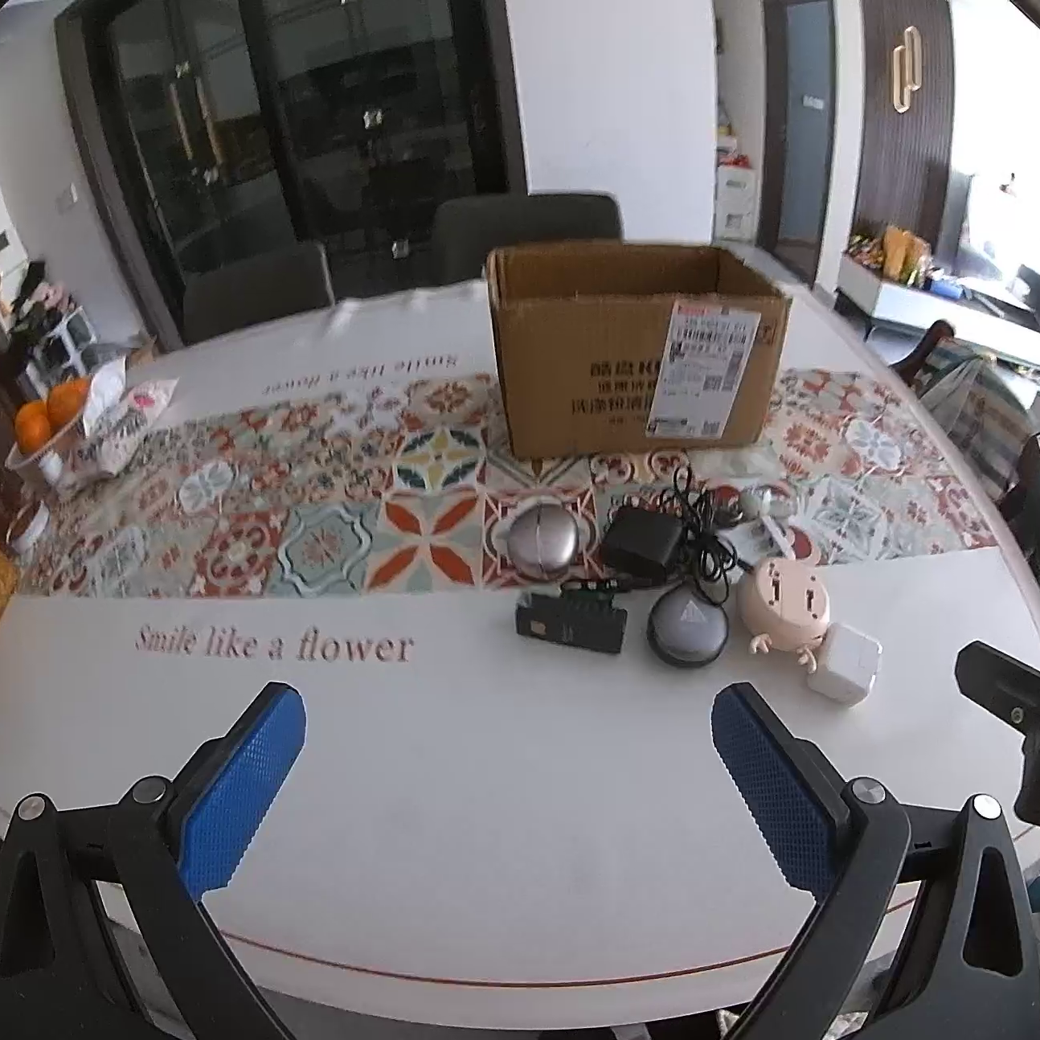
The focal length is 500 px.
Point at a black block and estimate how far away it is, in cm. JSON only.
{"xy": [571, 624], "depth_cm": 30.0}
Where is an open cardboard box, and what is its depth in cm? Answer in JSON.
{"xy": [635, 353], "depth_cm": 33.7}
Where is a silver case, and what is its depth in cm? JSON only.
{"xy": [543, 540], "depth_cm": 33.8}
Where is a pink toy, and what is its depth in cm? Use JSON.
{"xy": [783, 603], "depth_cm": 27.5}
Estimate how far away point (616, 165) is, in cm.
113.3
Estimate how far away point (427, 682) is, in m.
0.310
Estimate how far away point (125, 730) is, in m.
0.295
